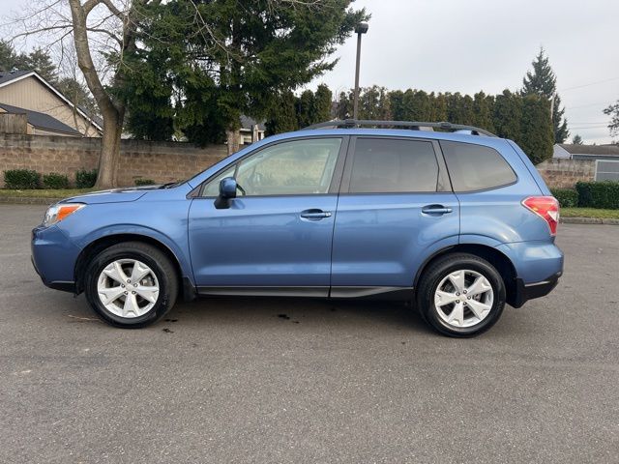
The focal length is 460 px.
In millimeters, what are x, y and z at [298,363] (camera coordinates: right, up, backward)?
(-83, -990, -3484)

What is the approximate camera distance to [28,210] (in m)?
12.2

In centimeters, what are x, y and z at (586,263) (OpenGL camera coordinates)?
(441, -50, -739)

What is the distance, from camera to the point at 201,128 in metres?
16.1

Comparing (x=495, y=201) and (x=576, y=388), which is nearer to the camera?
(x=576, y=388)

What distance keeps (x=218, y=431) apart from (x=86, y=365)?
1333 mm

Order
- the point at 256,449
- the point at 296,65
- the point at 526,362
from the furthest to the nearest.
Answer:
1. the point at 296,65
2. the point at 526,362
3. the point at 256,449

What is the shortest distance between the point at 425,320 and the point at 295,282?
1.21m

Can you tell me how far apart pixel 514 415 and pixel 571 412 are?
380 millimetres

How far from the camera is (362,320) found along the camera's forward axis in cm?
447

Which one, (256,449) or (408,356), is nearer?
(256,449)

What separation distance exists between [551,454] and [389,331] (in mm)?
1825

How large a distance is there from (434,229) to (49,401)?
9.98ft

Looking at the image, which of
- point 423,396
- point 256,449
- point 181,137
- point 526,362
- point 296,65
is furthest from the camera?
point 181,137

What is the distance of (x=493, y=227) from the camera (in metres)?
3.91

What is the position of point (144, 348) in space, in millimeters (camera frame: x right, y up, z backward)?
(-1310, -926, -3689)

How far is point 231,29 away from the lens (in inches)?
557

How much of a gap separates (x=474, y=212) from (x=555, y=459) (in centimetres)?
201

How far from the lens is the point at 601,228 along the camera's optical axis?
12.0 metres

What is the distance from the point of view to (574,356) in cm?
376

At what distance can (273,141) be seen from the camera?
414cm

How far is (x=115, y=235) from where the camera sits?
3.97 metres

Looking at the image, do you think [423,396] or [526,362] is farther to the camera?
[526,362]
